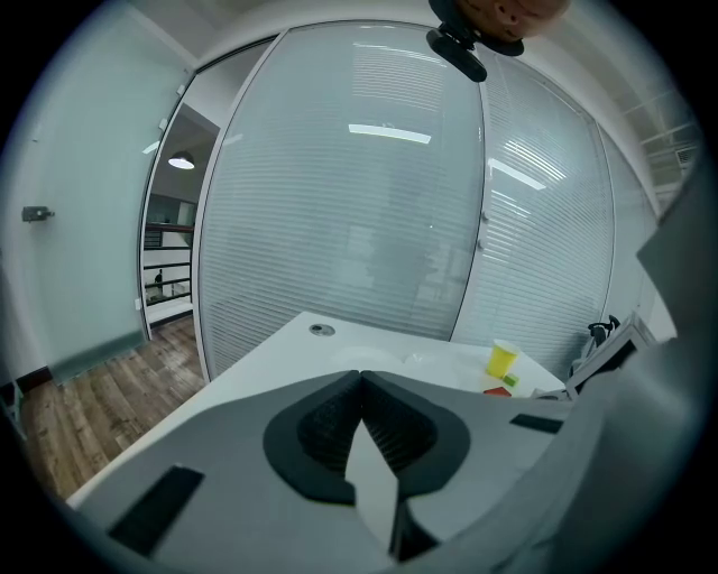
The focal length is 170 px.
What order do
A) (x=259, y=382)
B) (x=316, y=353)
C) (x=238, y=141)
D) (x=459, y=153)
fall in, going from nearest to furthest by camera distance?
(x=259, y=382) < (x=316, y=353) < (x=459, y=153) < (x=238, y=141)

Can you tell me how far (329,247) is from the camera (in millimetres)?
528

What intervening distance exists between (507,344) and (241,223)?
0.912 m

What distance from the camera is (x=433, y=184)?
18.37 inches

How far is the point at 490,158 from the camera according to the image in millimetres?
422

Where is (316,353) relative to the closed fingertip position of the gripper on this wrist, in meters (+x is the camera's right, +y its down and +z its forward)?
(-0.087, 0.087, 0.203)

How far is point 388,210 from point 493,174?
0.410m

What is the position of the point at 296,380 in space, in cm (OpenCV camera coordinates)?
(-9.2, 15.1, 23.0)

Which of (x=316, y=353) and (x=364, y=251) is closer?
(x=316, y=353)

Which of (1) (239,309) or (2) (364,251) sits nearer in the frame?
(2) (364,251)

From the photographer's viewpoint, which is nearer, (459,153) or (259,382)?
(259,382)

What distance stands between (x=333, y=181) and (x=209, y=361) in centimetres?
104.1

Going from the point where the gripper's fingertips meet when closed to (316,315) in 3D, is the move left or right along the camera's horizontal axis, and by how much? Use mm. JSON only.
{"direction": "left", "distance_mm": 128}

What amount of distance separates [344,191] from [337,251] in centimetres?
19.6

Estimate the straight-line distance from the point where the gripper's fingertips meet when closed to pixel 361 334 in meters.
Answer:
0.330

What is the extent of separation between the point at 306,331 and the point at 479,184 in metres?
0.699

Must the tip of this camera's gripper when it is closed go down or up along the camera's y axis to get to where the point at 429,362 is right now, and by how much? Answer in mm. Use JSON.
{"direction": "down", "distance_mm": 124}

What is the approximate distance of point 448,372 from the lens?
306 millimetres

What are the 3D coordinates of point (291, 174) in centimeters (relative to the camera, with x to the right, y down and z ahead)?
(-22.7, -37.3, 50.4)

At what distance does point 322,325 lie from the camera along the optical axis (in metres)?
0.436

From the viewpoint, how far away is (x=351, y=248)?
0.522 m

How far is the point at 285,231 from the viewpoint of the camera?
535 mm

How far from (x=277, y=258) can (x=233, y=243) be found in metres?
0.212

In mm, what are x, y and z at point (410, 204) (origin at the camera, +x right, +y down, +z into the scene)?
(164, -241, 484)

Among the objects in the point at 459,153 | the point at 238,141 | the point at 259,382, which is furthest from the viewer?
the point at 238,141

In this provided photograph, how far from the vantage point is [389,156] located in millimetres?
466

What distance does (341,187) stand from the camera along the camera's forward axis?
0.497 m
